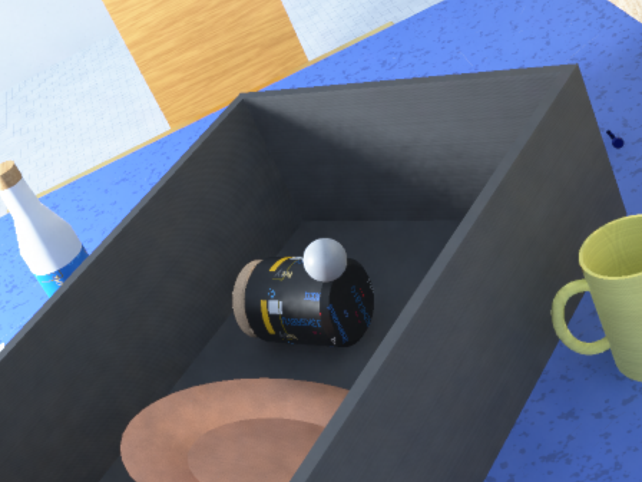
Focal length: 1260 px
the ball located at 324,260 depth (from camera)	1126 millimeters
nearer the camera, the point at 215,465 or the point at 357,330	the point at 215,465
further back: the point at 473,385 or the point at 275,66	the point at 275,66
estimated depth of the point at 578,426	998 millimeters
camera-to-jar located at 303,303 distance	1165 millimeters
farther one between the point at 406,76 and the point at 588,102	the point at 406,76
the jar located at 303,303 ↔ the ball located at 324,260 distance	59 millimeters
